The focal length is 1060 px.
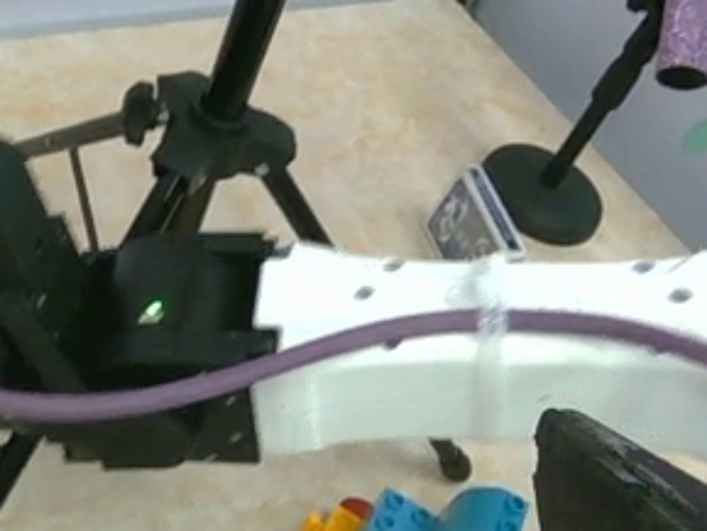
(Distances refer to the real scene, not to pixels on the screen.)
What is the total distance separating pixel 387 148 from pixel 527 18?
0.308 m

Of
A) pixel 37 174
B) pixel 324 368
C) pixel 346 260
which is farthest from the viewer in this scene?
pixel 37 174

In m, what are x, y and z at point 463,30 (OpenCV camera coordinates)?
(0.106, -0.234, 1.084)

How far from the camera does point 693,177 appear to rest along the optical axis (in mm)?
983

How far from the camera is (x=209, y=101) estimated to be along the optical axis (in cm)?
44.3

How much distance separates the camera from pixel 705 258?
374 millimetres

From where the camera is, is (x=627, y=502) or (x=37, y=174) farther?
(x=37, y=174)

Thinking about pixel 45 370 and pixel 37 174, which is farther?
pixel 37 174

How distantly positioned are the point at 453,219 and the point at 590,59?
0.350 m

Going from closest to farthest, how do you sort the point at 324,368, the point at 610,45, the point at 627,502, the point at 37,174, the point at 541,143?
1. the point at 627,502
2. the point at 324,368
3. the point at 37,174
4. the point at 541,143
5. the point at 610,45

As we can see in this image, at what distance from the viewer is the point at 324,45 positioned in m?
0.979

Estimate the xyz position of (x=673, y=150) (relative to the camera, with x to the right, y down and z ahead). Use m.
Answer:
(0.285, -0.103, 0.999)

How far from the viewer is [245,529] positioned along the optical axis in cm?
61.2

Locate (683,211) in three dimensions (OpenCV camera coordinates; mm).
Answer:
(291, -47, 986)

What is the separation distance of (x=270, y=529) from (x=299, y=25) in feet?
1.725

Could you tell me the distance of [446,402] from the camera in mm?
367

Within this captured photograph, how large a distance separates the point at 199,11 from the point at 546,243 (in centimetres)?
36.8

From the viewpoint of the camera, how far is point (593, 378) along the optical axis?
352 mm

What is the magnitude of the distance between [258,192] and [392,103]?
19.9 cm

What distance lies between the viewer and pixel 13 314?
0.348 meters

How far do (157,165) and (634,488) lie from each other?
0.346 meters

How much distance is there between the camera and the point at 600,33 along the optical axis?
1066 millimetres
